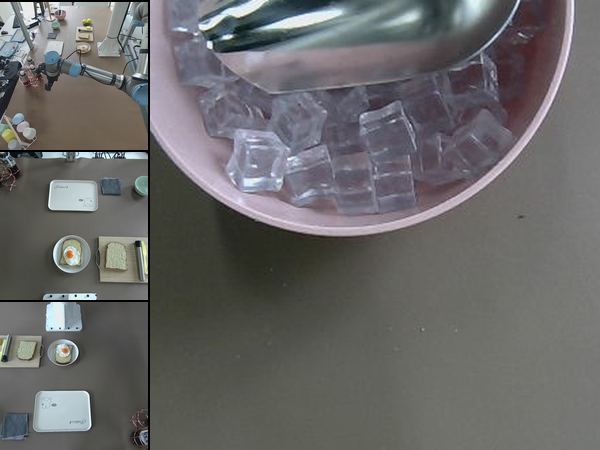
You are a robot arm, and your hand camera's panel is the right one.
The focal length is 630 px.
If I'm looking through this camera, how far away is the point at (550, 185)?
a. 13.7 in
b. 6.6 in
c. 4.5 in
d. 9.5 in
a.
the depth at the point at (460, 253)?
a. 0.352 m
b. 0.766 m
a.
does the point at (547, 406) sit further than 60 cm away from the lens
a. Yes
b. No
b.
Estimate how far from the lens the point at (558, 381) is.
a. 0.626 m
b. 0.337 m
b.
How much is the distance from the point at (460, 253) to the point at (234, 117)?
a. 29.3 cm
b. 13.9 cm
b.
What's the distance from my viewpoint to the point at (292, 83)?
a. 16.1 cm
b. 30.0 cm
b.
